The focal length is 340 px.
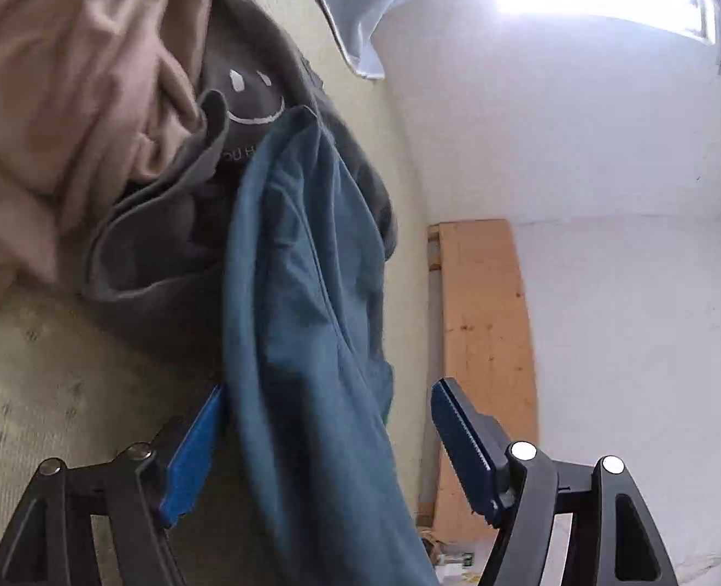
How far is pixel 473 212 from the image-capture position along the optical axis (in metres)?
1.675

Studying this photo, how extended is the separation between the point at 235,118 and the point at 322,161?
2.00 inches

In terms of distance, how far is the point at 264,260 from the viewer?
12.8 centimetres

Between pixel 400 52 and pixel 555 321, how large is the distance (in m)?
1.341

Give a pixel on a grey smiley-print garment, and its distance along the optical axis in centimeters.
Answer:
(247, 97), 14.9 centimeters

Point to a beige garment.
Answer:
(50, 81)

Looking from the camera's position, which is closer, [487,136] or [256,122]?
[256,122]

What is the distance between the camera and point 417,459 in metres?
1.034

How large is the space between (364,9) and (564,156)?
1.231m

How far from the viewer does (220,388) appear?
99mm

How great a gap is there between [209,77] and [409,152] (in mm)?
1328

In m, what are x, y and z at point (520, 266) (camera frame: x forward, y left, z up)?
(1.608, -0.828, 0.135)

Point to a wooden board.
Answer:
[482,354]

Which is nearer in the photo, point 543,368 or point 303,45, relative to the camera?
point 303,45

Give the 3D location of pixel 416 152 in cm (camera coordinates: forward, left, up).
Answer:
(141.8, -26.2, 62.8)

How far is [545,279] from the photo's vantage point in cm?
153.4

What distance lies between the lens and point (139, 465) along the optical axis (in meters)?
0.059

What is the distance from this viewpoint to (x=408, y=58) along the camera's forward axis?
104.9cm

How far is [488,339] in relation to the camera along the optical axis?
1.395 meters
